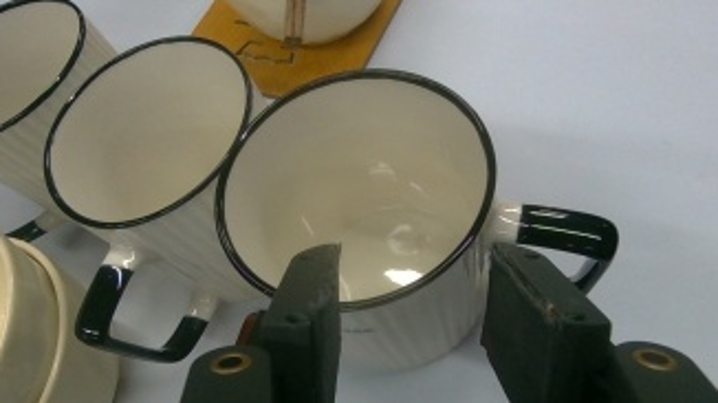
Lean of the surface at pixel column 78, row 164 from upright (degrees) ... 8 deg
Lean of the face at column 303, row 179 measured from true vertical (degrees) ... 1 deg
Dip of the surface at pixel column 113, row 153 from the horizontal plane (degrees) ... 86 deg
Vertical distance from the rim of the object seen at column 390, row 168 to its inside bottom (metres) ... 0.089 m
